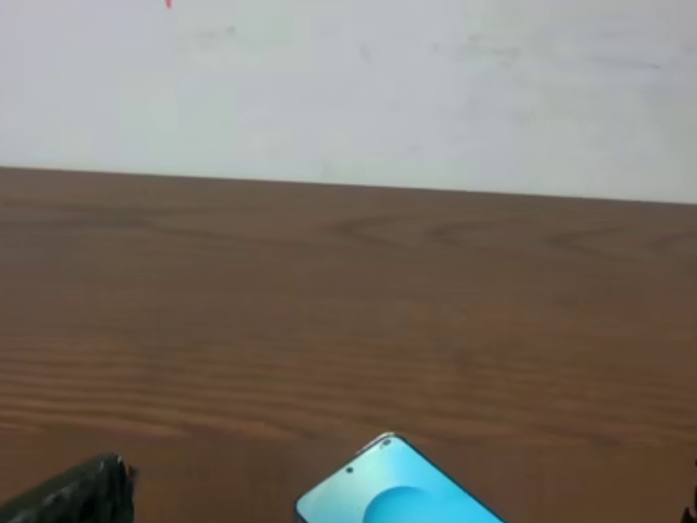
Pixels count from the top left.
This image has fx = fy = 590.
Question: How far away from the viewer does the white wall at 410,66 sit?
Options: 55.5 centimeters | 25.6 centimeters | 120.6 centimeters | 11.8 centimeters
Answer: 55.5 centimeters

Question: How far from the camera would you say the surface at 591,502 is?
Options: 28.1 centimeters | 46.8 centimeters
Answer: 28.1 centimeters

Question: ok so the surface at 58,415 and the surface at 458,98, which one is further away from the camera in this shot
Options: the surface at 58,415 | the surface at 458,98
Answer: the surface at 458,98

